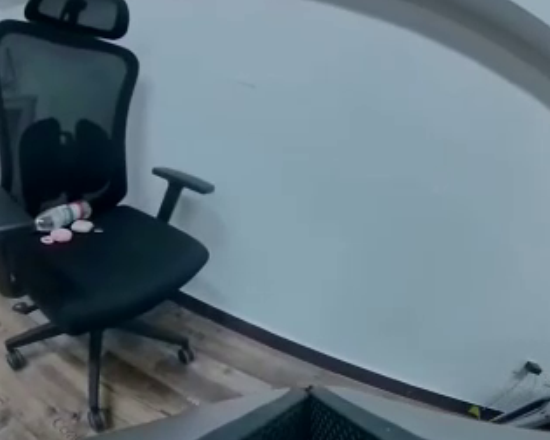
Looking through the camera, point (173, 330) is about 104.6 centimetres away.
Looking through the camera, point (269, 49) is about 83.6 centimetres away.
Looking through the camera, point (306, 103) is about 84.3 centimetres away.
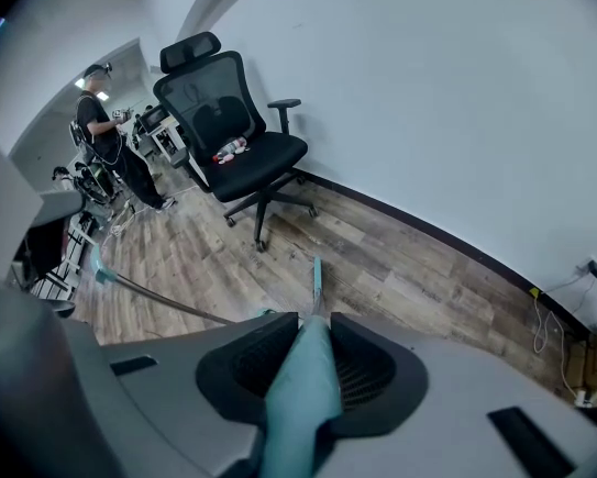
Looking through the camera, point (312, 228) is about 100.4 centimetres away.
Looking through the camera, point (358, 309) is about 68.0 centimetres away.
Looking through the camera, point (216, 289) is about 93.7 centimetres away.
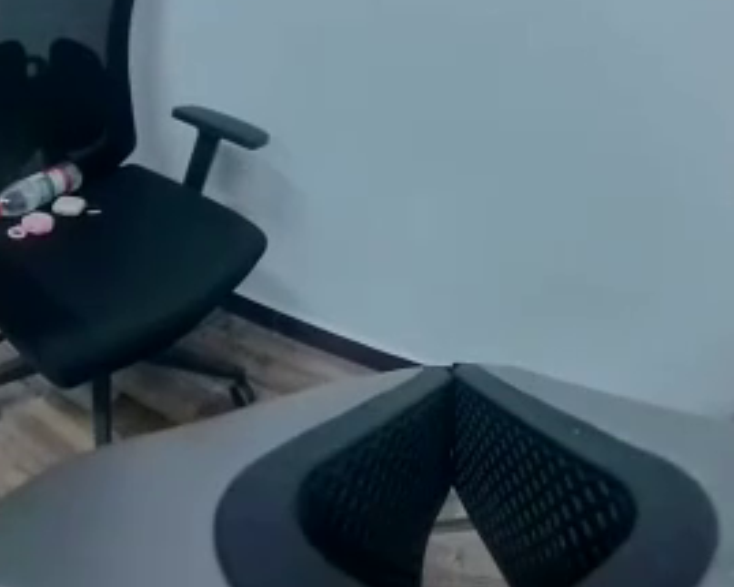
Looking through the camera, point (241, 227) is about 89.6 centimetres away.
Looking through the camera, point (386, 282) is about 110.4 centimetres away.
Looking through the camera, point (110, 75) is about 80.8 centimetres away.
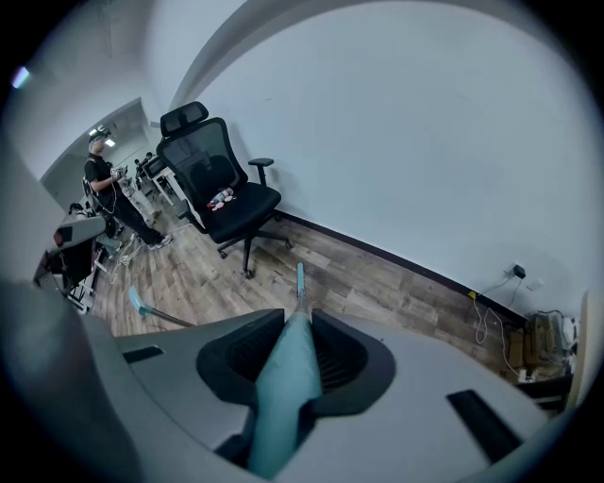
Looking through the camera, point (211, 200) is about 94.4 centimetres away.
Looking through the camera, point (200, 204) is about 90.0 centimetres away.
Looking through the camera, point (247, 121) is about 79.8 centimetres away.
